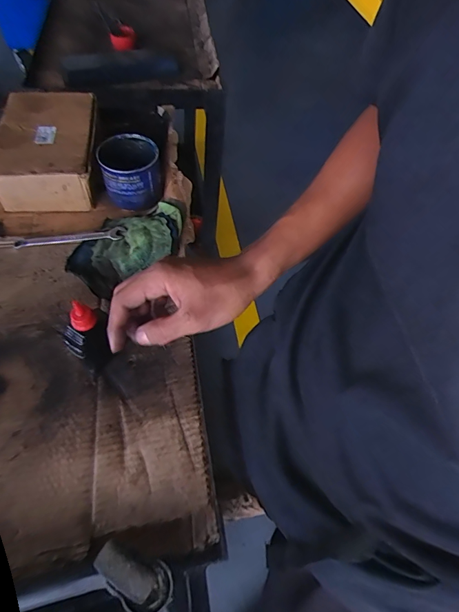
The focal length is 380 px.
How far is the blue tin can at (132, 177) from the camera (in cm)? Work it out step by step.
Opposite edges: (128, 133), (128, 211)
Physical span ≈ 13.7 cm
Apparent span = 211 - 133 = 78 px
Depth = focal length · physical span / apparent span = 380 · 13.7 / 78 = 66.7 cm
